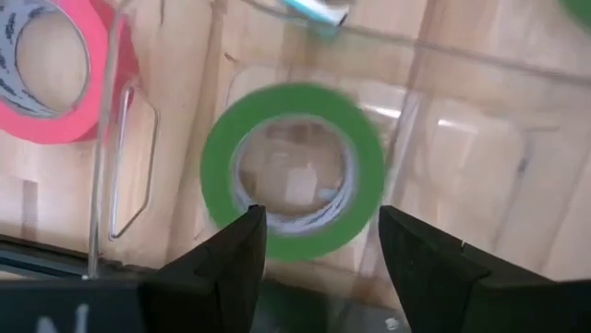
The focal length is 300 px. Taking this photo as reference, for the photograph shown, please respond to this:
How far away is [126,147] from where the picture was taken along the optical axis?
0.781ft

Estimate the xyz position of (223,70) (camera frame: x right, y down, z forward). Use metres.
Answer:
(-0.055, -0.073, 0.221)

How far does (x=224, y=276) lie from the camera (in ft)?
0.204

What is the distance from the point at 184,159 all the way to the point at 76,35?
12.2 centimetres

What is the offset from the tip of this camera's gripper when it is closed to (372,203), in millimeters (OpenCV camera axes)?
(38, 3, 85)

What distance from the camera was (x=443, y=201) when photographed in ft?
0.743

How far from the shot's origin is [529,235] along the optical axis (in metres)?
0.226

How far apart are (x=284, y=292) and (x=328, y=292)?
0.036 metres

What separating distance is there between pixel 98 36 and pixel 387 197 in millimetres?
234

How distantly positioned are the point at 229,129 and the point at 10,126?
167 millimetres

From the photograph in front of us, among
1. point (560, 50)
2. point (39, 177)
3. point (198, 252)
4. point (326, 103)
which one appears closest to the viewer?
point (198, 252)

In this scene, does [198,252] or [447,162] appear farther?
[447,162]

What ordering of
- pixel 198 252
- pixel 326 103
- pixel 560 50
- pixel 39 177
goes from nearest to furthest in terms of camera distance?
pixel 198 252, pixel 326 103, pixel 560 50, pixel 39 177

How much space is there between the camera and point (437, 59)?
20.8cm

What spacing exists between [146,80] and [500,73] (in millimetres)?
258

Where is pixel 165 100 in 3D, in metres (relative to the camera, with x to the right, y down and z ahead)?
(-0.101, -0.053, 0.228)

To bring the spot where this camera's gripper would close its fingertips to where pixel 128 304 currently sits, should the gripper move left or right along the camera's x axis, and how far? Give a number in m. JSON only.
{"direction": "left", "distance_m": 0.030}

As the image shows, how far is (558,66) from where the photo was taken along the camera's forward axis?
0.203m

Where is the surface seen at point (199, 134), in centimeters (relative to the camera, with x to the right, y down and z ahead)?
(-7.6, -2.7, 23.2)

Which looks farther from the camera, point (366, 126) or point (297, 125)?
point (297, 125)

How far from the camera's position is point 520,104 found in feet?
0.686

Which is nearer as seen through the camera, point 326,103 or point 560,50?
point 326,103

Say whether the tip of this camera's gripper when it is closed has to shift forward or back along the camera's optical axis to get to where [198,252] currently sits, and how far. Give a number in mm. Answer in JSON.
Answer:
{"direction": "back", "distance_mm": 39}

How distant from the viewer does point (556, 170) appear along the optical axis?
216mm

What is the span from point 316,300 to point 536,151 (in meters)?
0.202

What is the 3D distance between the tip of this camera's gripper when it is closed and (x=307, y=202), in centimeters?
12.5

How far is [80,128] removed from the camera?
0.213 meters
